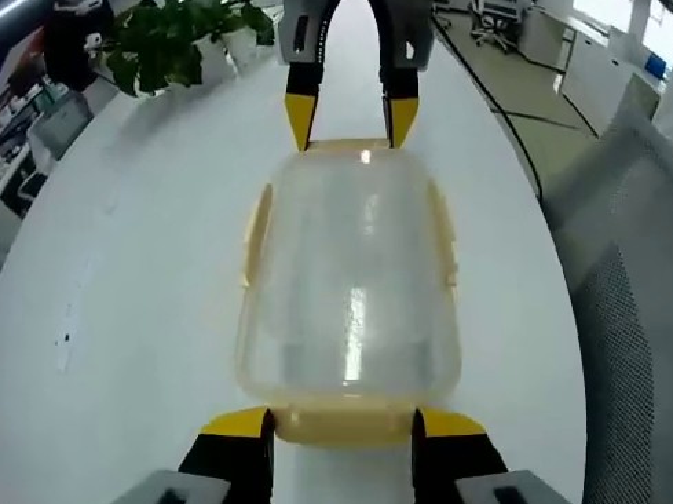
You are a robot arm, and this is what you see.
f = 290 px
**Question:** Pixel (x=571, y=113) is less than 300cm from camera, true? Answer yes or no.
**Answer:** Yes

**Question:** The white table at (x=128, y=284) is less than 20cm from camera, true? Answer yes or no.
**Answer:** No

**Question:** Pixel (x=247, y=117) is less than 30cm from camera, true? Answer yes or no.
**Answer:** No

**Question:** Pixel (x=512, y=354) is less than 27cm from camera, true? Answer yes or no.
**Answer:** Yes

**Question:** Pixel (x=303, y=499) is less than 7cm from camera, true? Answer yes or no.
**Answer:** No

**Question:** Pixel (x=522, y=170) is less than 64cm from camera, true? Answer yes or no.
**Answer:** Yes

